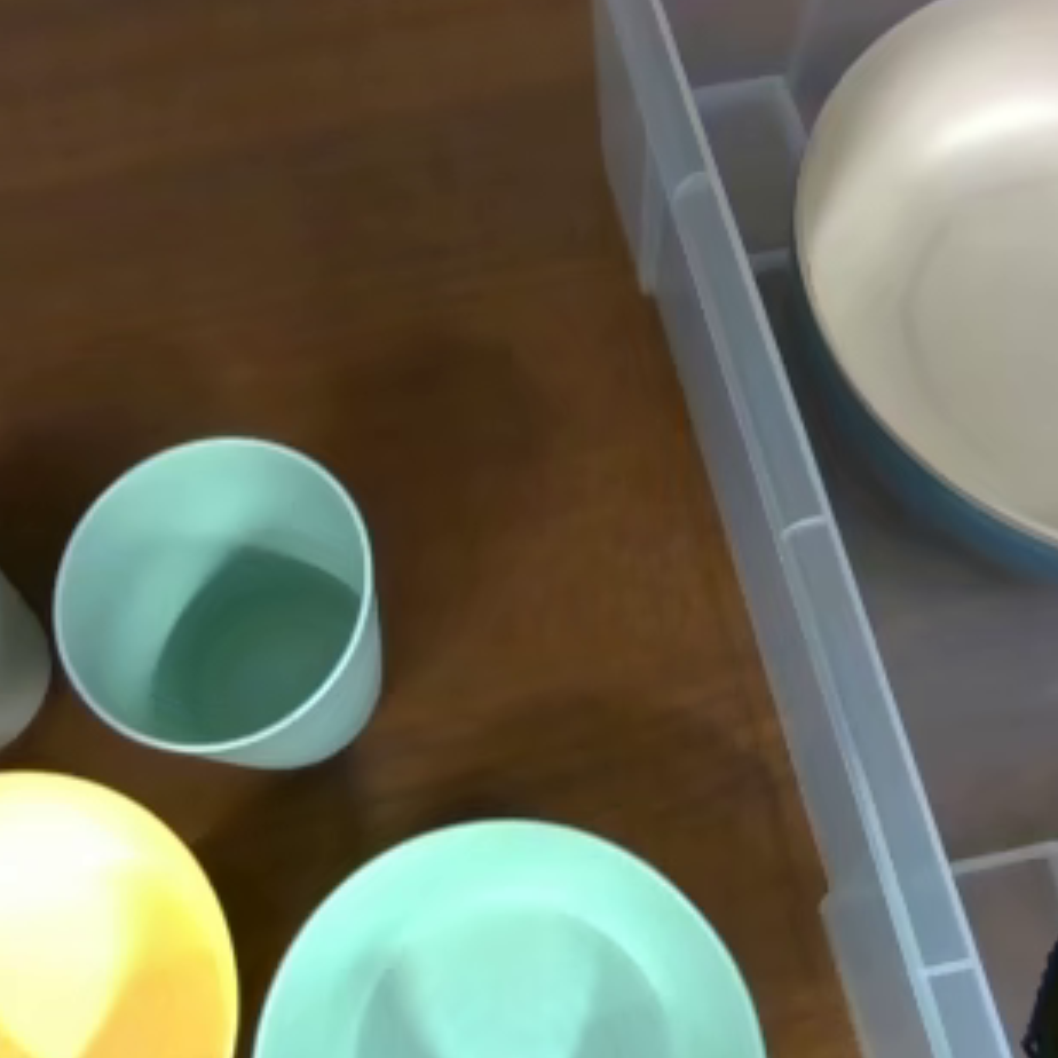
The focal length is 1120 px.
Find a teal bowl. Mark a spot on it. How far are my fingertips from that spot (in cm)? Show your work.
Where the fingertips would meet: pixel (503, 995), depth ≈ 9.5 cm
Teal bowl: pixel (506, 1056), depth ≈ 30.2 cm
Forward = object depth − fingertip depth = 30.2 − 9.5 = 20.7 cm
Right of the fingertips ≈ -0.1 cm
Down from the fingertips ≈ 9.0 cm
Straight-line distance = √(forward² + right² + down²) = √(20.7² + (-0.1)² + 9.0²) = 22.6 cm
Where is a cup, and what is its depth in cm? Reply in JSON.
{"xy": [218, 630], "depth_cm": 33.8}
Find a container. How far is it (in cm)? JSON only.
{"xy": [1018, 716], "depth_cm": 32.8}
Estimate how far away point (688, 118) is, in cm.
23.7
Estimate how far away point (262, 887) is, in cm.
32.1
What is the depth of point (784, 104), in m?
0.400
